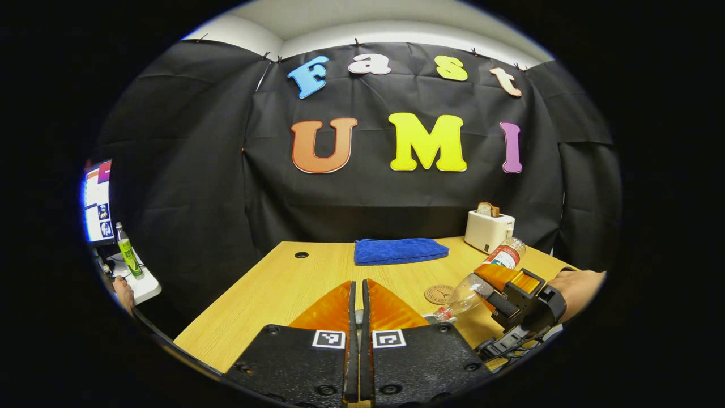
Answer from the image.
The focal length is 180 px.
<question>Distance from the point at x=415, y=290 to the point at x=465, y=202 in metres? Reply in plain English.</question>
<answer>0.491 metres or so.</answer>
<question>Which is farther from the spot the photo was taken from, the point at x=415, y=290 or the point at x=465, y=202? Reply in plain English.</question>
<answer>The point at x=465, y=202 lies farther out.</answer>
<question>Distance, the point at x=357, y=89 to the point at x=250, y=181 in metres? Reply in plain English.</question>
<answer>Roughly 0.702 metres in a straight line.</answer>
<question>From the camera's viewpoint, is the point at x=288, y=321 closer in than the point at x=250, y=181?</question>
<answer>Yes</answer>
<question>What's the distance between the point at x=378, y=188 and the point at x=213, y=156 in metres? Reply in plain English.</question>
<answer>Estimated: 0.718 metres.</answer>
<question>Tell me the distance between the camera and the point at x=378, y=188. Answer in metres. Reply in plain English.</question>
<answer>0.702 metres.</answer>
